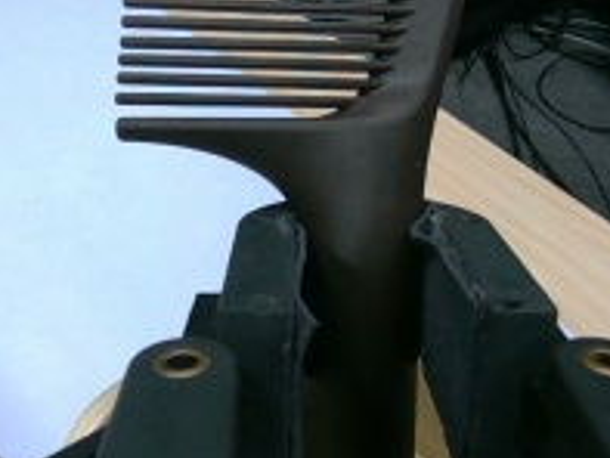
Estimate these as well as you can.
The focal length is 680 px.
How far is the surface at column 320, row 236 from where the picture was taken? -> That's 9.6 cm.
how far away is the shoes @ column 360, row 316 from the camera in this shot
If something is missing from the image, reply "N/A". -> N/A
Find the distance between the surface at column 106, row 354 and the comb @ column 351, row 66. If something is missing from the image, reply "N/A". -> Straight line: 18.4 cm.
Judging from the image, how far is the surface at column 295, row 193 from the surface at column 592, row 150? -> 147.3 cm or so.
